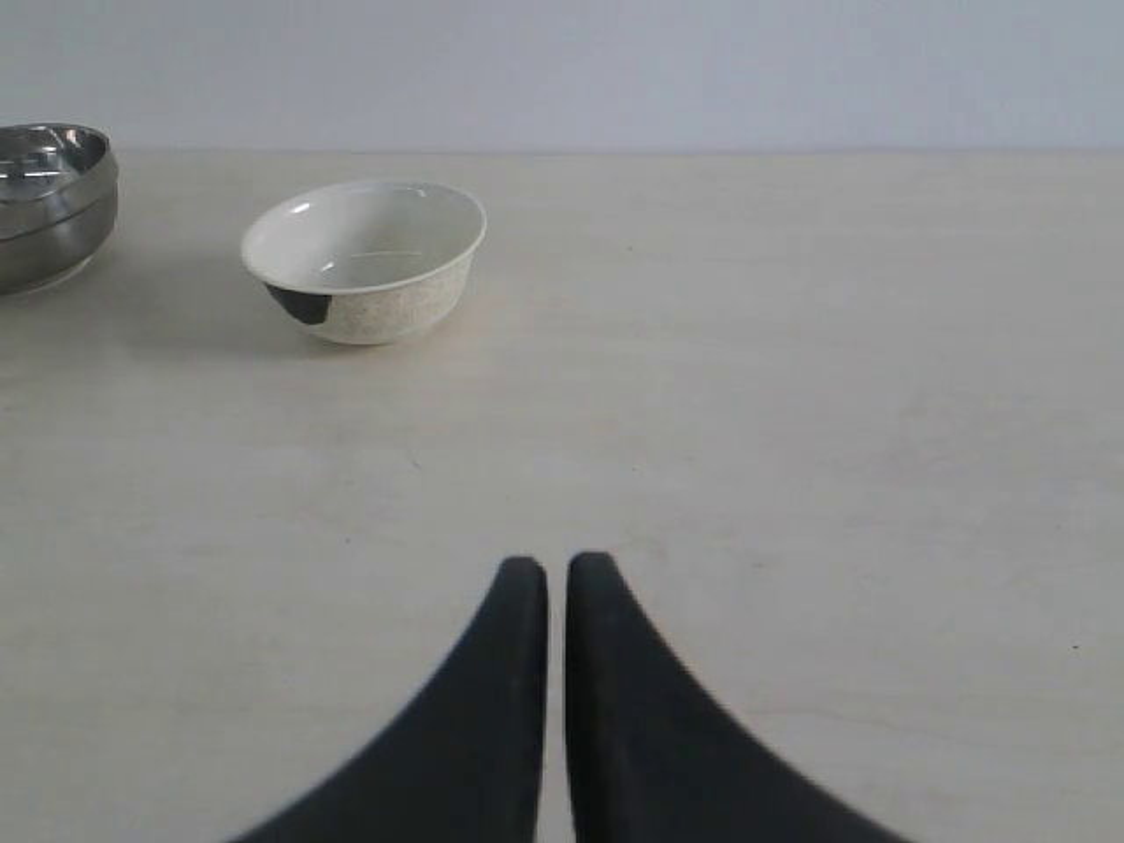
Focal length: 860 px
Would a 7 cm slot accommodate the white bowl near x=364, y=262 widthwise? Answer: No
